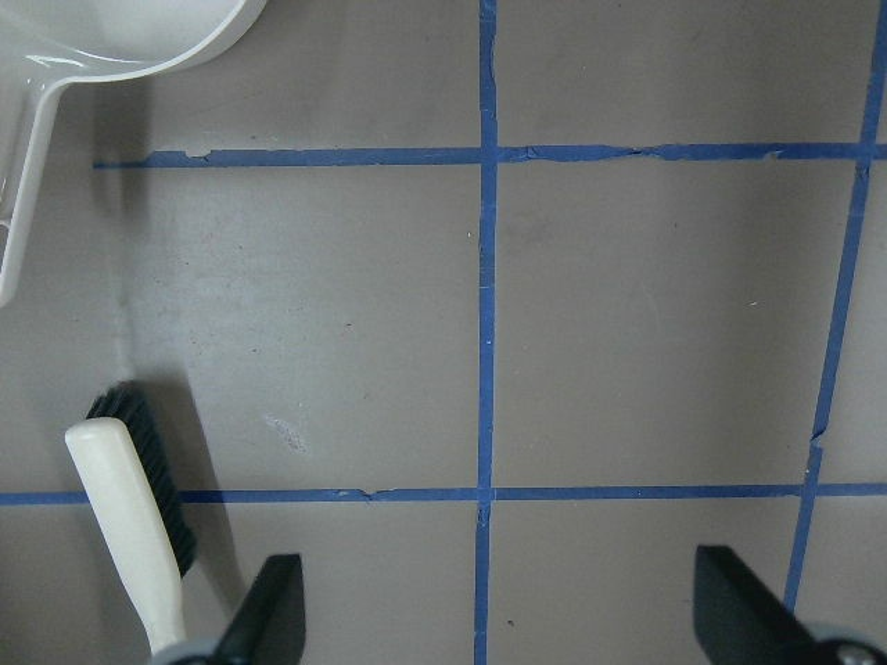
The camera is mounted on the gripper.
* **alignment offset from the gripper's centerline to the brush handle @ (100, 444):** left by 22.6 cm, then down by 3.7 cm
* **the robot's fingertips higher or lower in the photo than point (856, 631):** higher
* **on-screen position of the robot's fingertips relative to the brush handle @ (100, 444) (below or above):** below
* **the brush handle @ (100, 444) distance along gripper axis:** 23.3 cm
